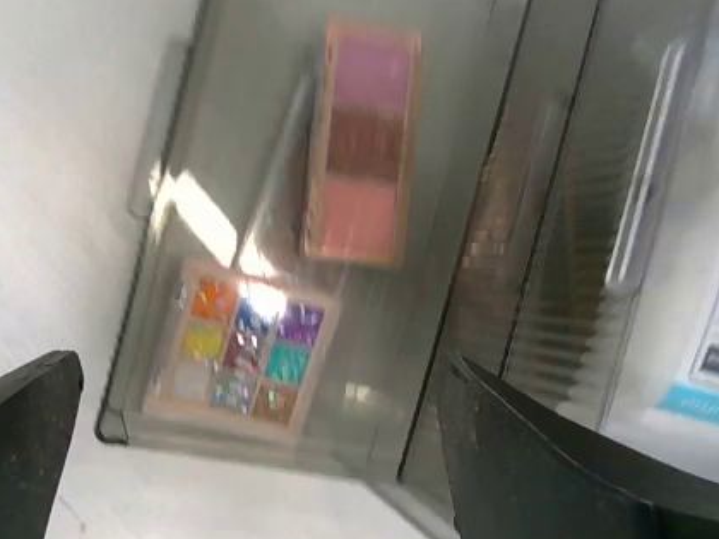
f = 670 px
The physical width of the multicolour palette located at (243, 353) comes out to 2.6 in.
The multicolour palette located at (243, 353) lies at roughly 11.5 in from the camera.
